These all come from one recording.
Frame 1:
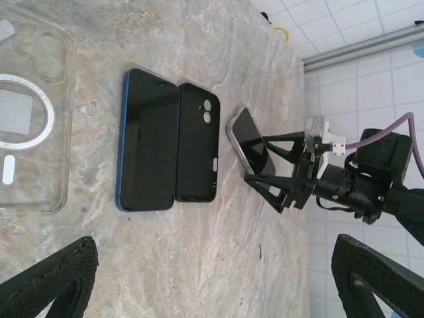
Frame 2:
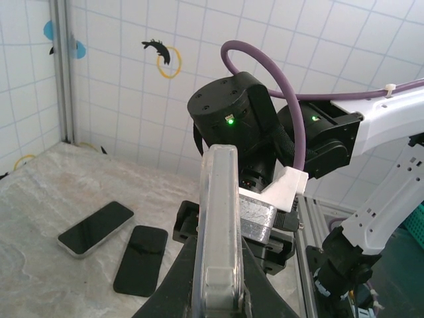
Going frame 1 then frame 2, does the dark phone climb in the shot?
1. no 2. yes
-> 1
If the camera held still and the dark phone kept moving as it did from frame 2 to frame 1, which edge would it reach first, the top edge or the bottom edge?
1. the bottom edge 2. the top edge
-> 2
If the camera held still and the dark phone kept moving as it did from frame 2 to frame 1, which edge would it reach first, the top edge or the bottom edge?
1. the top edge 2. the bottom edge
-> 1
